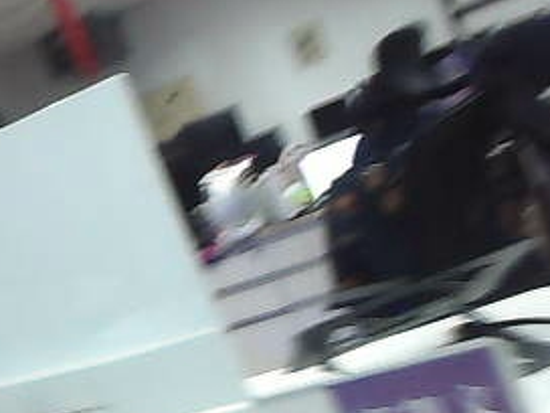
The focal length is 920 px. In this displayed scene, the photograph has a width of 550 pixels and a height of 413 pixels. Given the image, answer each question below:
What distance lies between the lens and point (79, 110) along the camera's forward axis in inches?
32.43

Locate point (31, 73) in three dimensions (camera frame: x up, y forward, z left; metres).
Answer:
(1.008, 6.897, 1.844)

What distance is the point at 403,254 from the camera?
10.372 feet

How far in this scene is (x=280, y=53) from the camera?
20.933 ft

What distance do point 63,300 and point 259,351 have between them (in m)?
3.127

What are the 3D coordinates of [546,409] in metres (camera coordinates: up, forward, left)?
(-0.171, 0.794, -0.227)

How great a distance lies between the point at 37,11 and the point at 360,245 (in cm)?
434.1

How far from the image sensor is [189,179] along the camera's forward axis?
4886 millimetres

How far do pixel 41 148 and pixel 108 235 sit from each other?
4.07 inches

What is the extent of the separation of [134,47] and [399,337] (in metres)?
5.607

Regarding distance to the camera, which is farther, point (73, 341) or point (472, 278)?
point (472, 278)

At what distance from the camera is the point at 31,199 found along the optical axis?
2.849 ft

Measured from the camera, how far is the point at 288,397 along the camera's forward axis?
2.227 ft

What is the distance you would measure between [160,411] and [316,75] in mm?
5620

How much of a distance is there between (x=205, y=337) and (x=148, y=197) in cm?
13.7

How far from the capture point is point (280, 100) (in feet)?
20.966

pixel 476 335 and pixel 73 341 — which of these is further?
pixel 476 335

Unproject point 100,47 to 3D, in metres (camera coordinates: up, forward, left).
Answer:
(1.128, 6.517, 1.241)

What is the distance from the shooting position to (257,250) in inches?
162.05

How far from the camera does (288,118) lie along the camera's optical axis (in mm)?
6400
